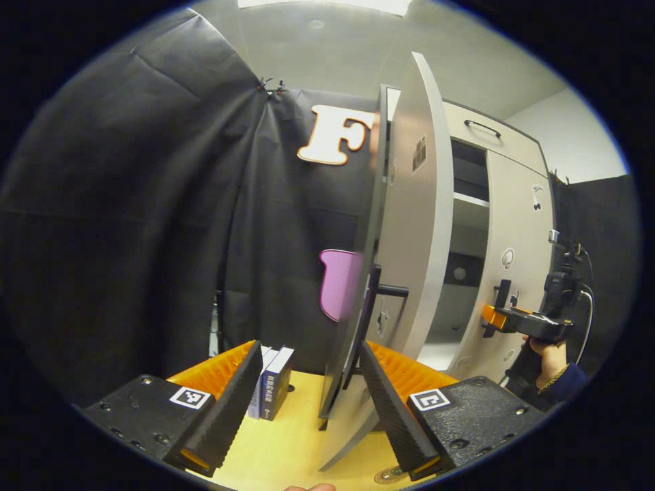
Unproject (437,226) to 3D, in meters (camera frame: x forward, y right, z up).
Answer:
(0.141, 0.079, 0.016)

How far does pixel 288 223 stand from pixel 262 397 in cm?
64.8

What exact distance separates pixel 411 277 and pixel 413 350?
7.0 cm

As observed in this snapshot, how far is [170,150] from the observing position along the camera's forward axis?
1.192ft

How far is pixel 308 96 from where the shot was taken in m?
0.735

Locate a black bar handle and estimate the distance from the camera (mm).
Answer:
(386, 290), 172 mm

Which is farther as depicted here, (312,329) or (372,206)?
(312,329)

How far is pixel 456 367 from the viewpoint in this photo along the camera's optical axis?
1.236ft

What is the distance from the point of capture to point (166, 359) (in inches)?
18.11

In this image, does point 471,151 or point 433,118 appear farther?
point 471,151

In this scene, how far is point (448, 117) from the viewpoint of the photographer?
40.0cm

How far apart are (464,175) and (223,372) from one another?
811 millimetres

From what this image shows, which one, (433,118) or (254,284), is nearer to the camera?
(433,118)

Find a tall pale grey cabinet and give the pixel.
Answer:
(485, 129)

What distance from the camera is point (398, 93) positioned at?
40.5 cm

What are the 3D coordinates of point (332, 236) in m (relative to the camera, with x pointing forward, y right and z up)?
(0.731, 0.018, 0.033)

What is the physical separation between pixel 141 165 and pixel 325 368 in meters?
0.938

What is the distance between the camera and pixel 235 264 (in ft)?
2.415

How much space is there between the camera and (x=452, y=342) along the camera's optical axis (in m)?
0.550
